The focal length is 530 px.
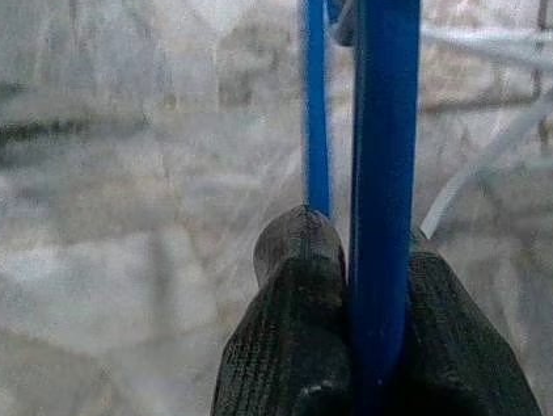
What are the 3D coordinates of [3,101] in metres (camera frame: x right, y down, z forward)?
(-0.327, -0.127, 0.653)

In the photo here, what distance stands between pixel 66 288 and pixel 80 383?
0.12 metres

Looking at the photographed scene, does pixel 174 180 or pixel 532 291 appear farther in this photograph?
pixel 532 291

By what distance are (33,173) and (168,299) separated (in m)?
0.23

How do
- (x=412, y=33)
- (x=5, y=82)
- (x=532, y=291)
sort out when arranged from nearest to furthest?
(x=412, y=33) → (x=5, y=82) → (x=532, y=291)

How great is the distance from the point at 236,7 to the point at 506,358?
2.552ft

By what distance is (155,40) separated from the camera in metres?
0.72

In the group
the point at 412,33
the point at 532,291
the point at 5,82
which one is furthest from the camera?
the point at 532,291

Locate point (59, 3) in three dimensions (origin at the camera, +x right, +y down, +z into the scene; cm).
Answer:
(-27.1, -25.6, 67.9)

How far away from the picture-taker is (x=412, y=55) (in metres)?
0.06

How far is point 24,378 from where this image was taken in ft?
2.16

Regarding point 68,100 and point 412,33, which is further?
point 68,100

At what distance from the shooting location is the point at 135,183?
710 millimetres

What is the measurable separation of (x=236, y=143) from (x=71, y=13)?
0.27 metres

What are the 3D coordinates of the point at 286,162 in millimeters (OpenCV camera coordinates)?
(15, -68, 796)

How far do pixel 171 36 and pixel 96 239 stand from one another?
0.29 meters

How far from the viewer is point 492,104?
961 mm

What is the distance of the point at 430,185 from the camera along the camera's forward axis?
897 millimetres

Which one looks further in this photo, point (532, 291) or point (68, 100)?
point (532, 291)

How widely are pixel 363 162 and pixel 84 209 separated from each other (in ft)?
2.21

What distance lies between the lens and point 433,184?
90.0cm

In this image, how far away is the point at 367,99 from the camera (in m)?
0.06

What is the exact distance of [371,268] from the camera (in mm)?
63
